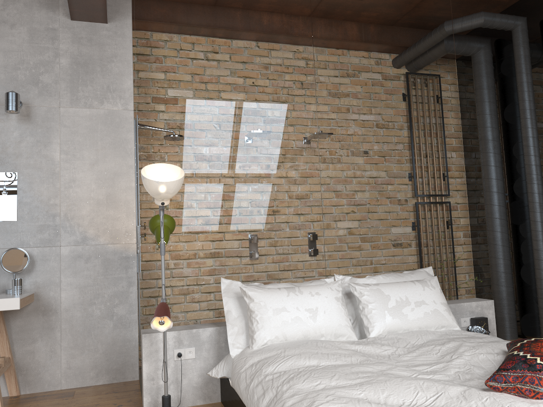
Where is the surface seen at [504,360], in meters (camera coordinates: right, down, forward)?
(0.99, 0.67, 2.00)

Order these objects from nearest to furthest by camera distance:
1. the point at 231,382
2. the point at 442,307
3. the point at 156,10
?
the point at 231,382 → the point at 442,307 → the point at 156,10

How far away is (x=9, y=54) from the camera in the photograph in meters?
3.75

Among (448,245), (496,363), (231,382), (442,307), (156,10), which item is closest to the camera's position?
(496,363)

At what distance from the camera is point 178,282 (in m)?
3.35

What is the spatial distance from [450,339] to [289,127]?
1933 millimetres

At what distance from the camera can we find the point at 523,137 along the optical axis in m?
4.39

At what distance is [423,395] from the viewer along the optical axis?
191 centimetres

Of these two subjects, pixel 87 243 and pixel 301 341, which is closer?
pixel 301 341

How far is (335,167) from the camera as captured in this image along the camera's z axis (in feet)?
12.5

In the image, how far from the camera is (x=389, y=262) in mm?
3882

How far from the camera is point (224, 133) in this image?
11.7 ft

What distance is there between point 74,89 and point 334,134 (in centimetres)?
218

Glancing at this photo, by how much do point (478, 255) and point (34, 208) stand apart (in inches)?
178

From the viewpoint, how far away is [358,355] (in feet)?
8.57

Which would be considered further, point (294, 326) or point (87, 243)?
point (87, 243)

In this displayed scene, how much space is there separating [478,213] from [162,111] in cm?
372

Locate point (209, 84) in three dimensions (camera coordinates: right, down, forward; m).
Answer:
(-0.47, -0.90, 3.57)

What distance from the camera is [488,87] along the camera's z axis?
4.85m

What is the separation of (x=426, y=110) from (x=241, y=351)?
263 cm

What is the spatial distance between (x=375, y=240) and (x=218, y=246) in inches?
51.5

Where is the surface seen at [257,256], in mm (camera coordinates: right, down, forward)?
(-102, 402, 3550)

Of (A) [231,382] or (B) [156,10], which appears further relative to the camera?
(B) [156,10]
